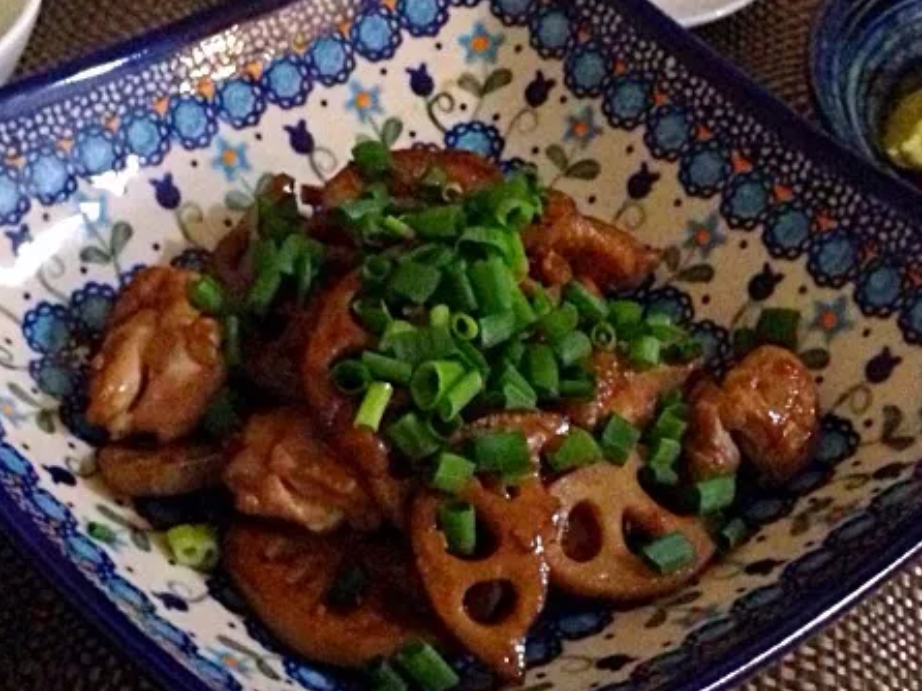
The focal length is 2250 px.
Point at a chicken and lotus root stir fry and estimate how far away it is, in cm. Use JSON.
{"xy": [437, 416], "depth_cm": 45.0}
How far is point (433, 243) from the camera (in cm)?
47.3
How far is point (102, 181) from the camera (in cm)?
49.9
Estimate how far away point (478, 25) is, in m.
0.534
